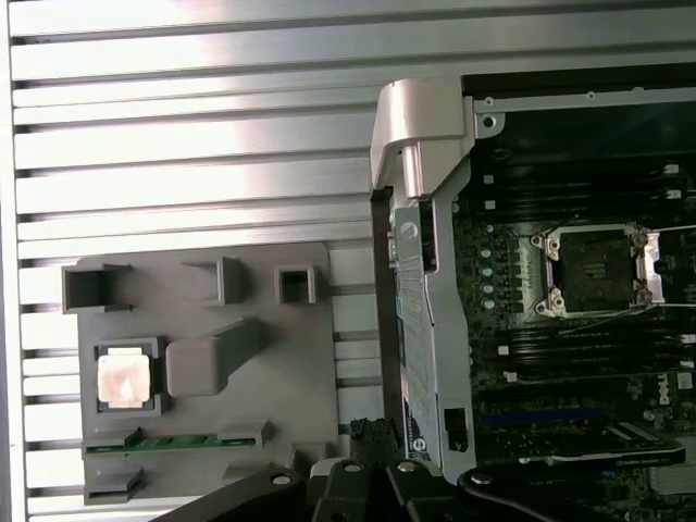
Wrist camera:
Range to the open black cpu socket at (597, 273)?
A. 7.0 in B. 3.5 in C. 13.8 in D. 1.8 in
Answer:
C
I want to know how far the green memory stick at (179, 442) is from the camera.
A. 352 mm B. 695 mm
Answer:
A
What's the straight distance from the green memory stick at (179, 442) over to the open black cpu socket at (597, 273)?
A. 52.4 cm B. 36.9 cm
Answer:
B
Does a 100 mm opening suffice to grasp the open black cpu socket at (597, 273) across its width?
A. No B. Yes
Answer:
B
